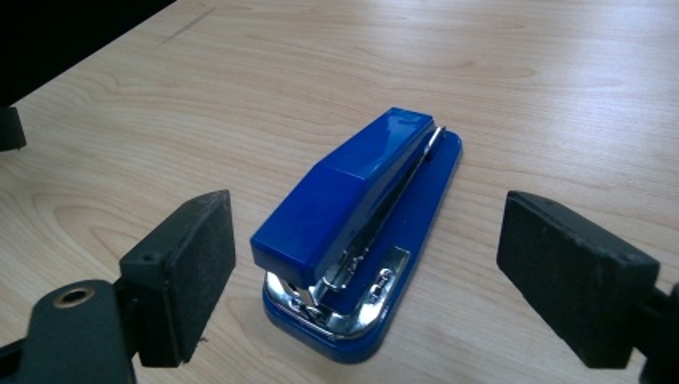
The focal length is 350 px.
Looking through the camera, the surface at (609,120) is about 20.0 cm away.
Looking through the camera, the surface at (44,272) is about 19.3 cm away.
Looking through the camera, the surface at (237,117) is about 25.7 cm away.
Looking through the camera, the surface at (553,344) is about 13.3 cm away.
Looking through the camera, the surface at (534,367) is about 12.9 cm away.
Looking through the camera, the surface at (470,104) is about 22.8 cm away.
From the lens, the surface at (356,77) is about 26.7 cm away.
